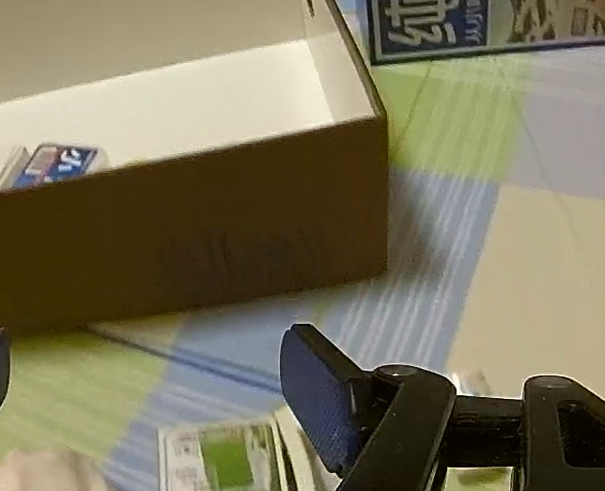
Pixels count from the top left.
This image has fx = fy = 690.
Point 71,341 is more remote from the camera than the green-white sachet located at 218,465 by 8.9 cm.
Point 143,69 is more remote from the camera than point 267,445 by 23.4 cm.
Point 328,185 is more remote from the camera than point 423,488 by 26.2 cm.
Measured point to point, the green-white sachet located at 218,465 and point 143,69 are 35.2 cm apart.
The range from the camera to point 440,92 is 49.7 cm.
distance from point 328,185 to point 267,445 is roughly 12.4 cm
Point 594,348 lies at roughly 35.4 cm from the camera.
